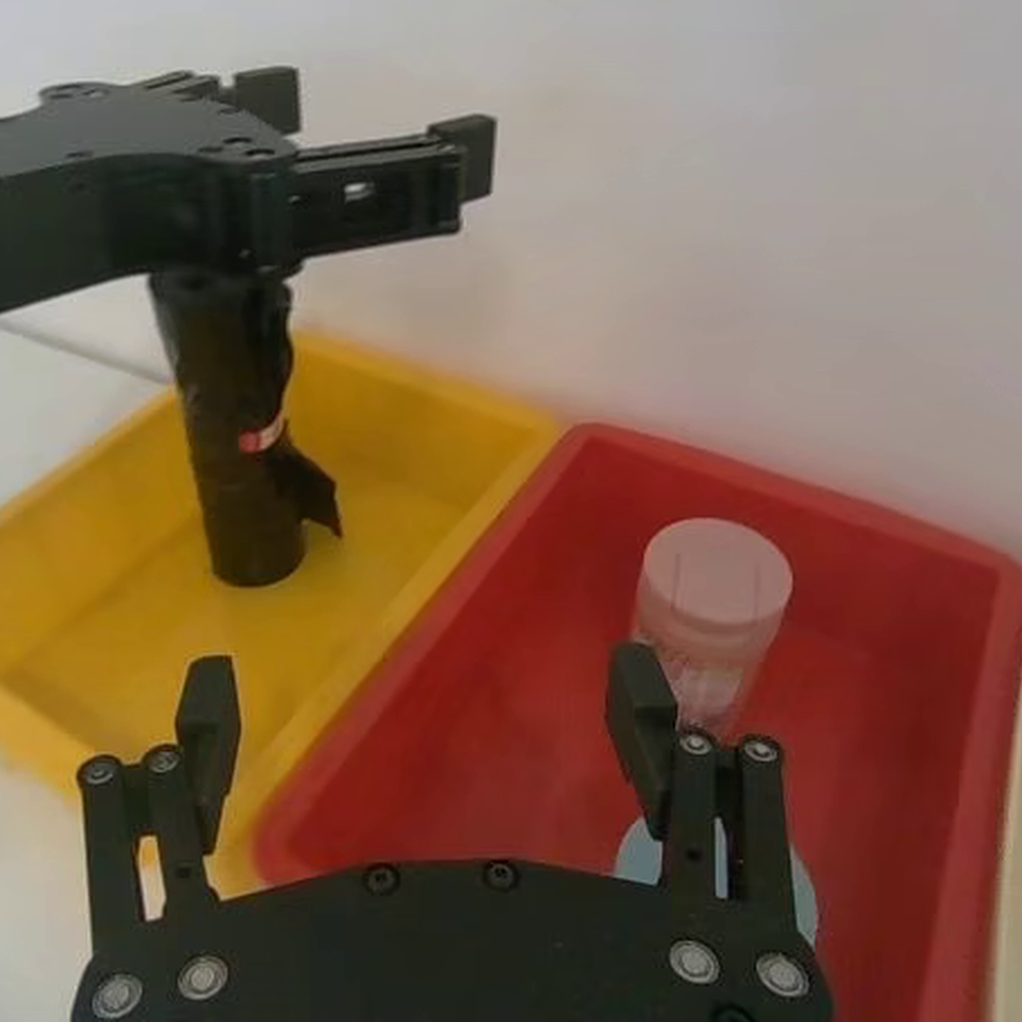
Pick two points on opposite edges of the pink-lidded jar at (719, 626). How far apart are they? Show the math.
Physical span ≈ 4.6 cm
Endpoints: (638, 598), (770, 645)
Span in pixels = sqrt((770 - 638)^2 + (645 - 598)^2) = 140 px
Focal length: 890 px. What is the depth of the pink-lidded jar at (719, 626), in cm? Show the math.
Depth = focal length * physical span / span in pixels = 890 * 4.6 / 140 = 29.2 cm
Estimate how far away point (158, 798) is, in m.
0.143
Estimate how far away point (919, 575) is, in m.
0.341
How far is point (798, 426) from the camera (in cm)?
38.1
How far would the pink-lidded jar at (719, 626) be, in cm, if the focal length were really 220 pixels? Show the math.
Depth = focal length * physical span / span in pixels = 220 * 4.6 / 140 = 7.2 cm
